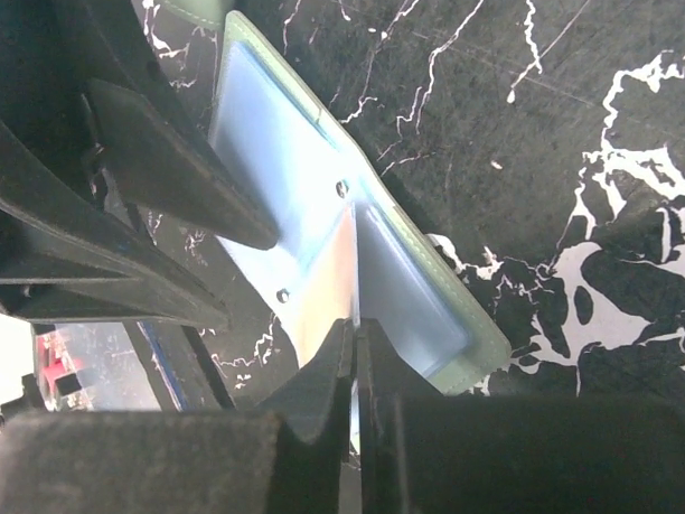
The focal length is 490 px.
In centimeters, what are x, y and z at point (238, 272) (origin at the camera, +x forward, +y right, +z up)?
(25.8, -5.4, -0.8)

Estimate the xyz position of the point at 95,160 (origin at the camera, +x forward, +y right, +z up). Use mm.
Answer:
(201, -100, 39)

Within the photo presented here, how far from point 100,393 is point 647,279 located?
687 mm

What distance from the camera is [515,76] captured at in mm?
120

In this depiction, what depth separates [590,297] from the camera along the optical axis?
0.390ft

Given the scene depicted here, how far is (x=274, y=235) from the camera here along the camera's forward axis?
0.683ft

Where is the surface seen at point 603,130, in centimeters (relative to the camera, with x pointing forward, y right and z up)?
(10.7, 5.9, 2.9)

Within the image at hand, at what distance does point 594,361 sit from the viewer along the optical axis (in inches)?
4.79

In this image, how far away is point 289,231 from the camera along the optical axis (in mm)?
206

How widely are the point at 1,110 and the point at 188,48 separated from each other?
0.346 feet

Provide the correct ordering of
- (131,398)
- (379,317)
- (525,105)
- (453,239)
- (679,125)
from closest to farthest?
(679,125)
(525,105)
(453,239)
(379,317)
(131,398)

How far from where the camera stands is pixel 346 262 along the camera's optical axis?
176 mm

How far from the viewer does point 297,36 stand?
17.7 centimetres

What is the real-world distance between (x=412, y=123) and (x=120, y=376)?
493 mm

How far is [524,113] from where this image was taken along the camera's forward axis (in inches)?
4.73

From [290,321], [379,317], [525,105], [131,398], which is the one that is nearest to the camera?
[525,105]

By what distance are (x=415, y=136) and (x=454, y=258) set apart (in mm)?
39

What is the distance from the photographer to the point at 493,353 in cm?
14.4

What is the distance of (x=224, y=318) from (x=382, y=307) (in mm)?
58

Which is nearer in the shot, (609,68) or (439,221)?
(609,68)

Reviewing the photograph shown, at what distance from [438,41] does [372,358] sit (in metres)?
0.089

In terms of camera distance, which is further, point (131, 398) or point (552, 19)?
point (131, 398)

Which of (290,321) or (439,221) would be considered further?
(290,321)
